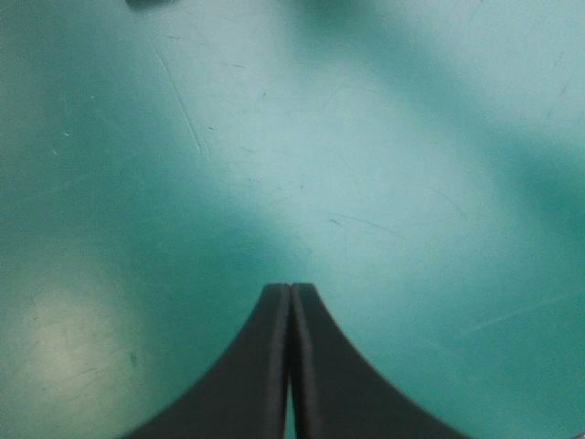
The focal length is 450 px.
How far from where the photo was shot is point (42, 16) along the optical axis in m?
0.28

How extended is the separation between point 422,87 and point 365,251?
112 mm

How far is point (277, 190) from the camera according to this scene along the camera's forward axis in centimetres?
28.1

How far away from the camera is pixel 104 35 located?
0.28 m

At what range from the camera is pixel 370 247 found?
28.7 centimetres

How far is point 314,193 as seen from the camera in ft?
0.93

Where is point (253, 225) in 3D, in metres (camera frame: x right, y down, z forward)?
(-0.022, 0.018, 0.280)

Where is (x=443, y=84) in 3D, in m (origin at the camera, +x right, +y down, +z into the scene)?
(0.100, -0.072, 0.293)

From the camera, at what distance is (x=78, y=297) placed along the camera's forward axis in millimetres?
273

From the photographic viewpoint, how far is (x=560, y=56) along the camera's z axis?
299 mm

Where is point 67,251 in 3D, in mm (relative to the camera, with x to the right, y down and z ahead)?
(-133, 33, 274)

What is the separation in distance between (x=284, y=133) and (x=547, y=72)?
17.7 cm

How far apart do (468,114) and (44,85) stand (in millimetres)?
266

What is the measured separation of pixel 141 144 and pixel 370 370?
0.771ft

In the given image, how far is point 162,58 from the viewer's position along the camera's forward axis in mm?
283

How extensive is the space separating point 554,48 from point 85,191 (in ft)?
1.02

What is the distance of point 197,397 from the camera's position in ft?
0.23

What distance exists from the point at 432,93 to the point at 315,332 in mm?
239
